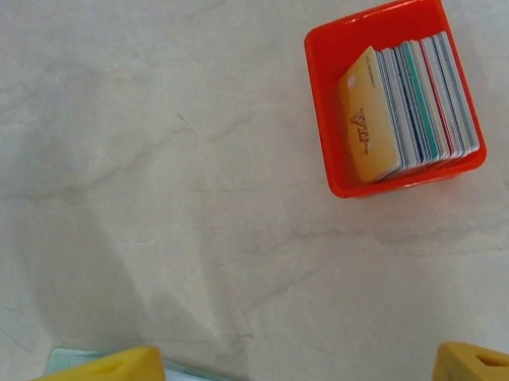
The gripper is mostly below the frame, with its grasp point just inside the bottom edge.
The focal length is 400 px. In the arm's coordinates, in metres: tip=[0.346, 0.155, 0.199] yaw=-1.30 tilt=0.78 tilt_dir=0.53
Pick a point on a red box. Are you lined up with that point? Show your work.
Red box: at (334, 45)
Where the gripper would land, going straight down: (365, 347)
Error right in the image ~ -0.005 m
Error up in the image ~ 0.209 m
Image right, in the arm's axes = (cos(yaw), sin(yaw)) = (cos(-1.30), sin(-1.30)) = (0.267, -0.964)
Image up, in the arm's axes = (-sin(yaw), cos(yaw)) = (0.964, 0.267)
Move = error right * image right + error up * image up = -0.005 * (0.267, -0.964) + 0.209 * (0.964, 0.267) = (0.200, 0.061) m
Target = tip + move = (0.346, 0.155) + (0.200, 0.061) = (0.546, 0.216) m
Length of the move = sqrt(0.200**2 + 0.061**2) = 0.209 m
Lined up (within 0.02 m)? 0.209 >= 0.02, so no
